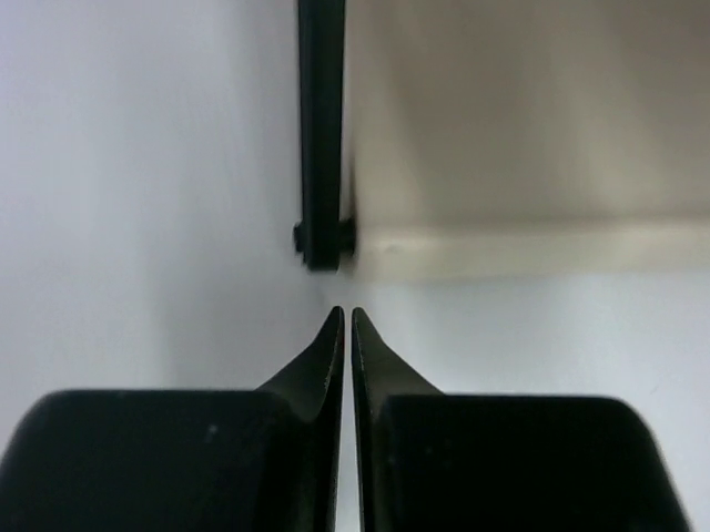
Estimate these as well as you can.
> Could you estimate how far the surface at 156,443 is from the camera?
3.2 cm
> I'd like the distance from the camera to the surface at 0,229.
16.5 cm
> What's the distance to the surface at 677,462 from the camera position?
18.3 cm
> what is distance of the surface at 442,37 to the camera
18.7 cm
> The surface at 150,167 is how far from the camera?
18.0 cm
